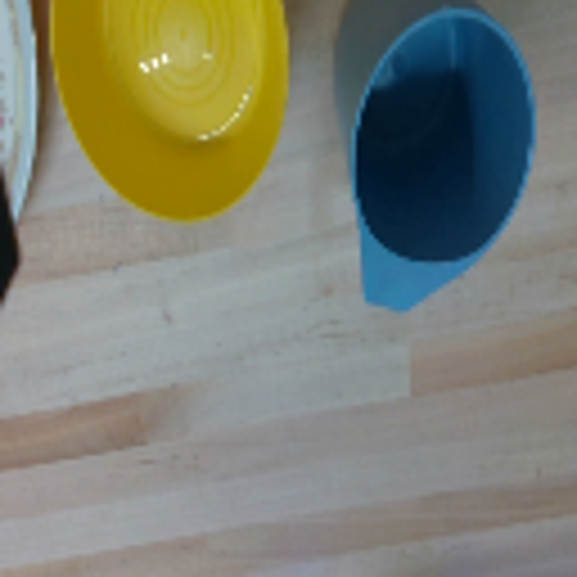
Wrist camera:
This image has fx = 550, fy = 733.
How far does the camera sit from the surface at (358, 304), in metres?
It's 0.38 m away.
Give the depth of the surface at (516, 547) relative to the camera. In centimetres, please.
Somewhere near 45 cm.
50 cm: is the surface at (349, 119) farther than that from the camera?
No.
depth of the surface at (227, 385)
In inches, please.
Approximately 16 in.
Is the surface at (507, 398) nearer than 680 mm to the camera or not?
Yes.
